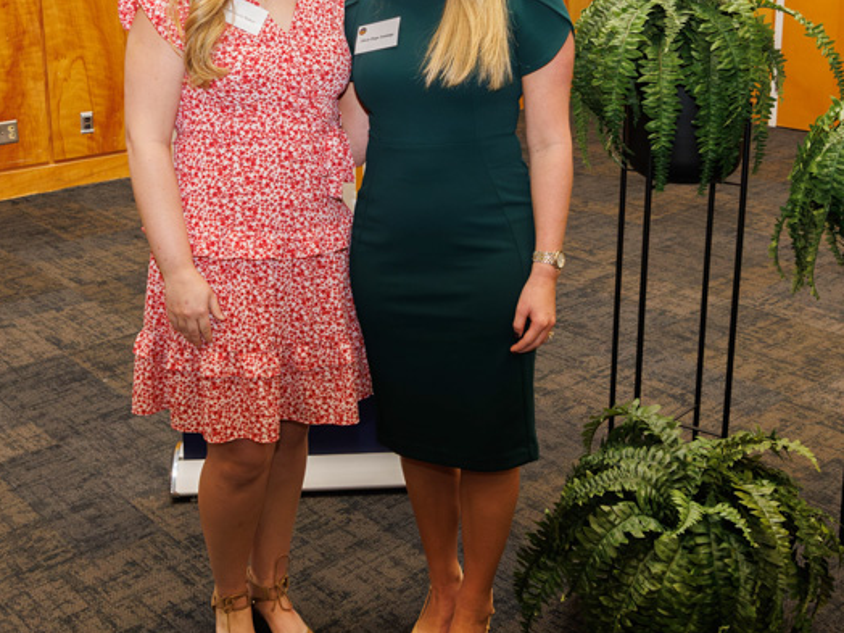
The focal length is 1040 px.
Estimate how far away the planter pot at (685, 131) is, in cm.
203.8
